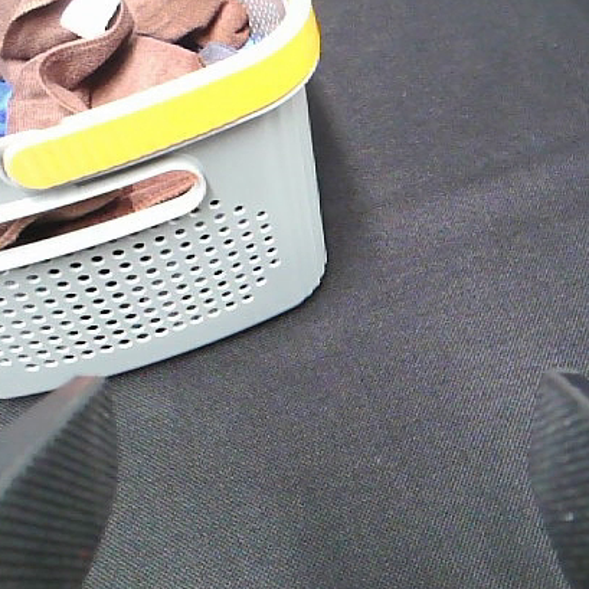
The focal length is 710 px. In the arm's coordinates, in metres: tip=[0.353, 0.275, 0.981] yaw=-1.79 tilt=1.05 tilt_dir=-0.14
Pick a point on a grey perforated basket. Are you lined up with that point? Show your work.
Grey perforated basket: pixel (153, 298)
Spot straight below the gripper: below the picture
Gap right in the picture ≈ -0.110 m
Gap up in the picture ≈ 0.163 m
Picture right, in the arm's axes = (cos(yaw), sin(yaw)) = (cos(-1.79), sin(-1.79)) = (-0.217, -0.976)
Picture up, in the arm's axes = (-sin(yaw), cos(yaw)) = (0.976, -0.217)
Move = gap right × picture right + gap up × picture up = -0.110 × (-0.217, -0.976) + 0.163 × (0.976, -0.217) = (0.183, 0.072) m
Goal = tip + move = (0.353, 0.275) + (0.183, 0.072) = (0.536, 0.347) m
Distance to move = √(0.183² + 0.072²) = 0.197 m
Lined up (within 0.02 m)? 0.197 ≥ 0.02, so no
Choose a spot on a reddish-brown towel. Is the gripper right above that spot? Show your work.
Reddish-brown towel: pixel (95, 32)
Spot straight below the gripper: below the picture
Gap right in the picture ≈ -0.155 m
Gap up in the picture ≈ 0.330 m
Picture right, in the arm's axes = (cos(yaw), sin(yaw)) = (cos(-1.79), sin(-1.79)) = (-0.217, -0.976)
Picture up, in the arm's axes = (-sin(yaw), cos(yaw)) = (0.976, -0.217)
Move = gap right × picture right + gap up × picture up = -0.155 × (-0.217, -0.976) + 0.330 × (0.976, -0.217) = (0.356, 0.080) m
Goal = tip + move = (0.353, 0.275) + (0.356, 0.080) = (0.709, 0.355) m
Distance to move = √(0.356² + 0.080²) = 0.365 m
Lined up (within 0.02 m)? 0.365 ≥ 0.02, so no
